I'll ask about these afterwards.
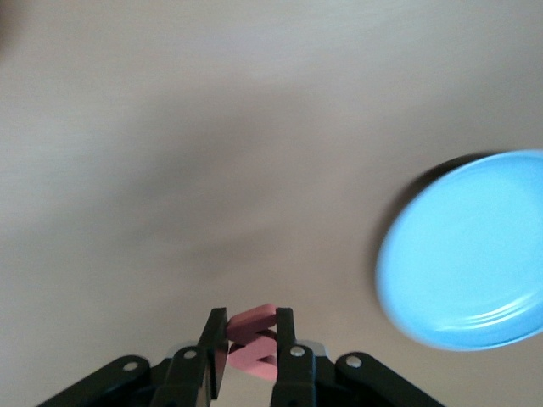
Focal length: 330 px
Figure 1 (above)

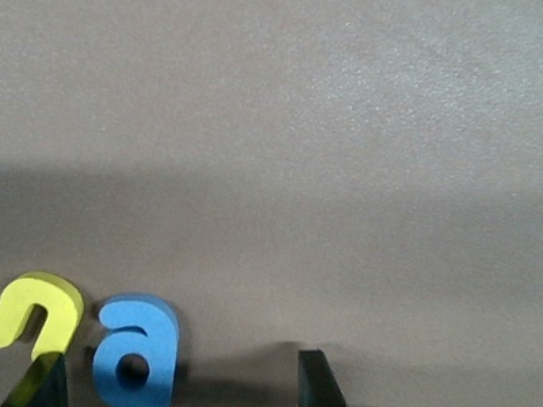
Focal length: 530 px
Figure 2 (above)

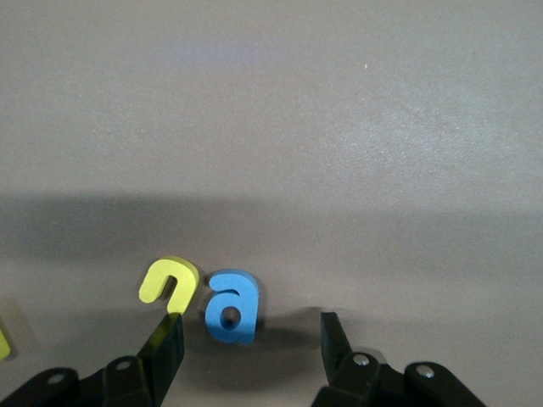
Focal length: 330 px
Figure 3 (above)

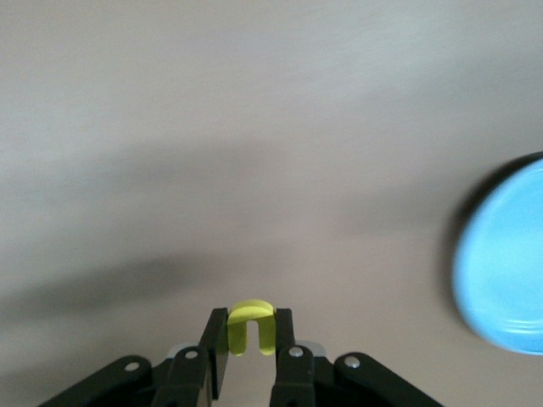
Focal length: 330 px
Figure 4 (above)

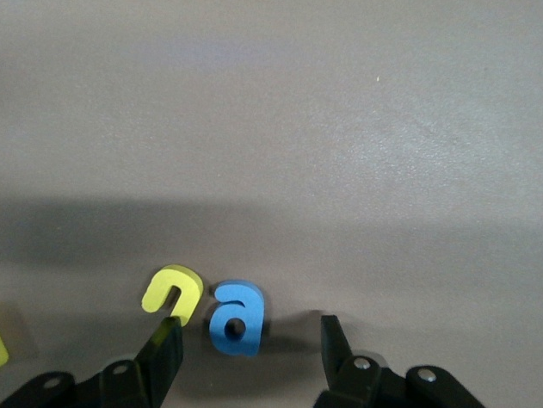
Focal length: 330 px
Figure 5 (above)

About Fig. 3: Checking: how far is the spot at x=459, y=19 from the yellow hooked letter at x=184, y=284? 176 mm
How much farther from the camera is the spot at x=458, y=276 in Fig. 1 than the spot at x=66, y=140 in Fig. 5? 153 mm
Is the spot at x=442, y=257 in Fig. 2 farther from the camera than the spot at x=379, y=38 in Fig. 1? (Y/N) N
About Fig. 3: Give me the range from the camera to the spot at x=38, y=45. 152 mm
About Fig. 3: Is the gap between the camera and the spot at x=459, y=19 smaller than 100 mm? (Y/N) N
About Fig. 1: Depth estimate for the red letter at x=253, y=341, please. 144 mm
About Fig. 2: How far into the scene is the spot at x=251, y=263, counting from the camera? 159 mm
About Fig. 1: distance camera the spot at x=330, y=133 266 mm
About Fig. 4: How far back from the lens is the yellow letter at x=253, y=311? 147 mm
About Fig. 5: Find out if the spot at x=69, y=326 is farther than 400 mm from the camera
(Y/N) N
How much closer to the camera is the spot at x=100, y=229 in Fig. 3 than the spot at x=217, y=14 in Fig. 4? 87 mm
